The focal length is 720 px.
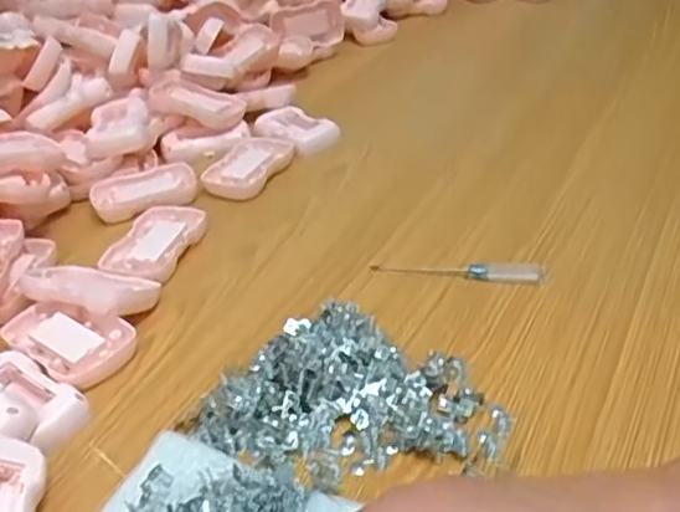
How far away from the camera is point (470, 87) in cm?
120.1

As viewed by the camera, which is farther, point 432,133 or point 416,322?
point 432,133

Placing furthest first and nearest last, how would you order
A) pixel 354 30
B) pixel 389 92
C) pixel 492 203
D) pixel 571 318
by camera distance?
1. pixel 492 203
2. pixel 389 92
3. pixel 354 30
4. pixel 571 318

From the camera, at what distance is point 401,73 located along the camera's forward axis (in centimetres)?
114.1

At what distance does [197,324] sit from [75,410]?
10.1cm

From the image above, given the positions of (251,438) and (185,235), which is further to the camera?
(185,235)

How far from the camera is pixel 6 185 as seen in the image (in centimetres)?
56.9

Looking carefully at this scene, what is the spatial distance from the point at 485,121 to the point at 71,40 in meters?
0.765

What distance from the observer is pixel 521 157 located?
140.2 centimetres

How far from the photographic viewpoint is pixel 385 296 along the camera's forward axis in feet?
1.632

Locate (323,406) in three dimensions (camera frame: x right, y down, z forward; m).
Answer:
(-0.009, 0.084, 0.401)

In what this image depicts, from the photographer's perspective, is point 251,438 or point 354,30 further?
point 354,30

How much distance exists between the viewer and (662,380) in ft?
1.379

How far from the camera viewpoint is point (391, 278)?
0.512 meters

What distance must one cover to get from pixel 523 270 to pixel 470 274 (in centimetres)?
3.6

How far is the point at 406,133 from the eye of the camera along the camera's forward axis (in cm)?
124.3

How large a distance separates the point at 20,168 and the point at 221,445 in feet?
1.069

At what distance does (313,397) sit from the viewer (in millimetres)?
405

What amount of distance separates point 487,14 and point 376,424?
2.689ft

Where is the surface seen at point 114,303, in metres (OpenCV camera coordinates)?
(-0.148, 0.031, 0.472)

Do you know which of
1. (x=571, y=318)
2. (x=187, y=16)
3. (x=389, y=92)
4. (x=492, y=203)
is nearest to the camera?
(x=571, y=318)

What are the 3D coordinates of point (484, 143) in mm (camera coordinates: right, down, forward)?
(269, -209, 1342)

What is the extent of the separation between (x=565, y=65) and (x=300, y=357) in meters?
0.961
